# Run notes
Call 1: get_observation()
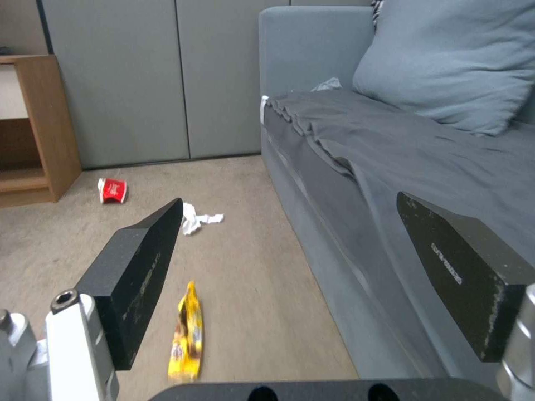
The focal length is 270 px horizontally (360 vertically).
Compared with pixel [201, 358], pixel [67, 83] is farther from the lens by 60.3 centimeters.
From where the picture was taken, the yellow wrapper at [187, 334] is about 58.1 centimeters away.
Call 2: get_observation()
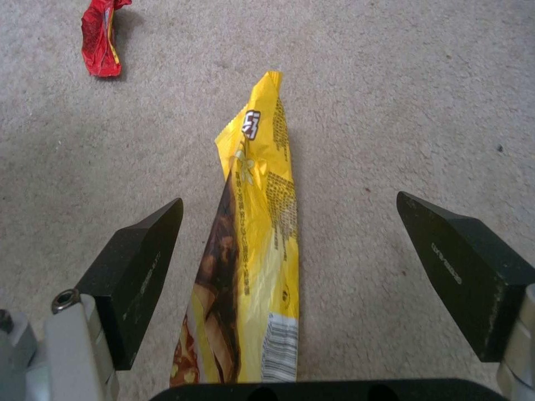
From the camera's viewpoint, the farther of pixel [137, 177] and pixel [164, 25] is pixel [164, 25].
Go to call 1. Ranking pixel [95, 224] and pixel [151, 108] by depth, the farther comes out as pixel [151, 108].
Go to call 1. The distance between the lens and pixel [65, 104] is 118.2 centimeters.
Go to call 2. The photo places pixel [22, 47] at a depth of 24.4 centimeters.
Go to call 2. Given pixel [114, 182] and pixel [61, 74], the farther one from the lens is pixel [61, 74].
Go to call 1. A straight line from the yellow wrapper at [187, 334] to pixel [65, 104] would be 108.1 centimeters long.
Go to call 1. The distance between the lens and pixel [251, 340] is 57.3 centimeters.
